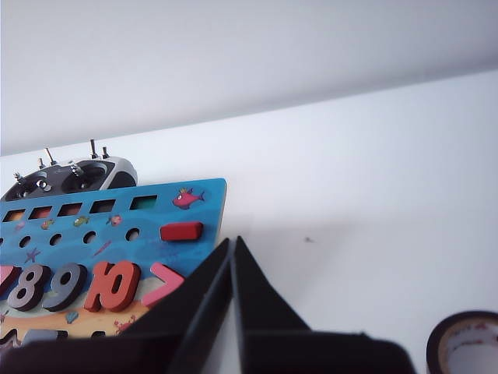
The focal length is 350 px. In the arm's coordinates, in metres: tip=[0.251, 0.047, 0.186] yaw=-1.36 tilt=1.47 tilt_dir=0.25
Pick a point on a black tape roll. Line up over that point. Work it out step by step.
Black tape roll: pixel (468, 327)
Going straight down, the gripper lands: below the picture
Error right in the picture ≈ 0.106 m
Error up in the picture ≈ 0.028 m
Picture right, in the arm's axes = (cos(yaw), sin(yaw)) = (cos(-1.36), sin(-1.36)) = (0.209, -0.978)
Picture up, in the arm's axes = (-sin(yaw), cos(yaw)) = (0.978, 0.209)
Move = error right × picture right + error up × picture up = 0.106 × (0.209, -0.978) + 0.028 × (0.978, 0.209) = (0.050, -0.098) m
New position = tip + move = (0.251, 0.047) + (0.050, -0.098) = (0.301, -0.051) m
Distance to move = √(0.050² + (-0.098)²) = 0.110 m
Lined up already (within 0.02 m)? 0.110 ≥ 0.02, so no
